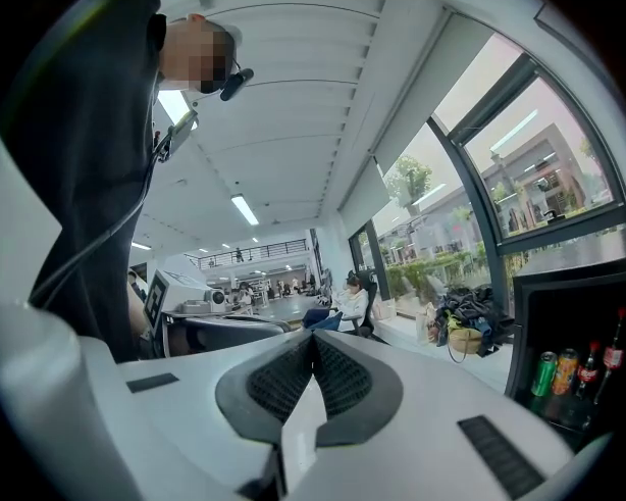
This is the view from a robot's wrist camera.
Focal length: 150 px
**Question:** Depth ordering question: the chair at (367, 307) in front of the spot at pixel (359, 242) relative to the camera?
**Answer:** yes

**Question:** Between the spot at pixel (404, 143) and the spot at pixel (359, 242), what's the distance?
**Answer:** They're about 2084 mm apart.

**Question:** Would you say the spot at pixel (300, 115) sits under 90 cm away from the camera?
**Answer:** no

